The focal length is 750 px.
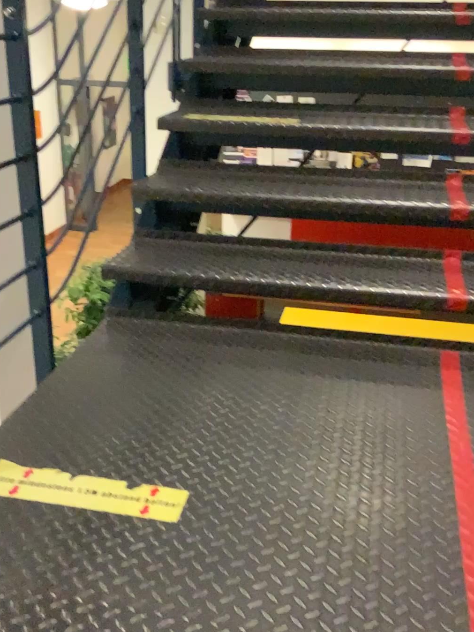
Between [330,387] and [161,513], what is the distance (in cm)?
67

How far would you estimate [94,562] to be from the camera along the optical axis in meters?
1.24

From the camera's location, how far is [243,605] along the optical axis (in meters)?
1.16

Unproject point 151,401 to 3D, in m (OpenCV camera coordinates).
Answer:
(-0.21, 0.21, 1.79)

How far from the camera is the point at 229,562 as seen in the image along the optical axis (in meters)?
1.25

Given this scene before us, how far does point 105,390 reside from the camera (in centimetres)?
183

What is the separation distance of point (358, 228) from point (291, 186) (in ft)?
0.94

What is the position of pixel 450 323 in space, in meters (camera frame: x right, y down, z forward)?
(0.60, 0.02, 2.13)

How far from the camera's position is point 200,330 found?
2.18 metres

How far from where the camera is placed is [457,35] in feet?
9.80

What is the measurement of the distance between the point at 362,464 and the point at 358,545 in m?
0.27

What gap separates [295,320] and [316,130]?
870mm

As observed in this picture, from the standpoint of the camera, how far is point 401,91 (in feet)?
8.97

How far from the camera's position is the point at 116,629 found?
43.0 inches

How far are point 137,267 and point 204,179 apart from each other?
45 cm

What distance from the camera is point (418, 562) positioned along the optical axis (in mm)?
1270

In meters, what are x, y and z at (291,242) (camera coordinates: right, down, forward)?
(0.17, -0.23, 2.38)

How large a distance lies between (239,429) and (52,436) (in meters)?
0.41
